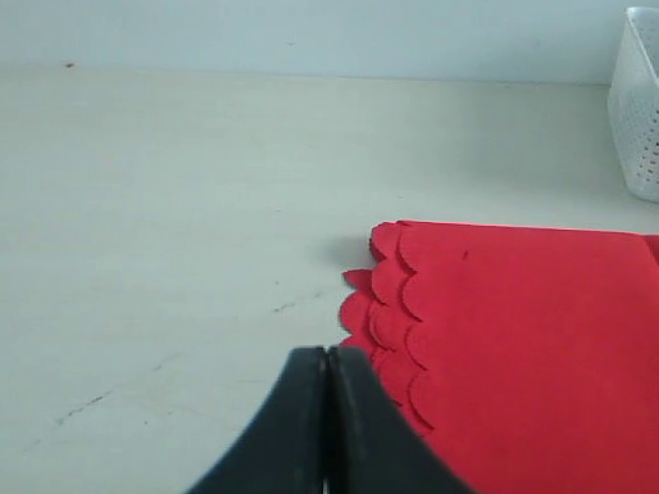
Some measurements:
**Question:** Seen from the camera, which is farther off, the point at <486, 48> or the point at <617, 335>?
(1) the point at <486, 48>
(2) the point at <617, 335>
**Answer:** 1

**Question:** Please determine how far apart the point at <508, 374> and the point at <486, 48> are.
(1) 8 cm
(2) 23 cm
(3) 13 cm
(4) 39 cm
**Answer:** 4

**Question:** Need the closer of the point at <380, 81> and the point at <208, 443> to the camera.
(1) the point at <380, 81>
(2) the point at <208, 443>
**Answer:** 2

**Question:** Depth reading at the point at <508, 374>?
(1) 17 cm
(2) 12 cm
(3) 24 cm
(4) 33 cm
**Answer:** 4

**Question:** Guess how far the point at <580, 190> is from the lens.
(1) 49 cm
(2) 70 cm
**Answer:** 1

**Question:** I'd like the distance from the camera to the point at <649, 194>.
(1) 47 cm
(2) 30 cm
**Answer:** 1

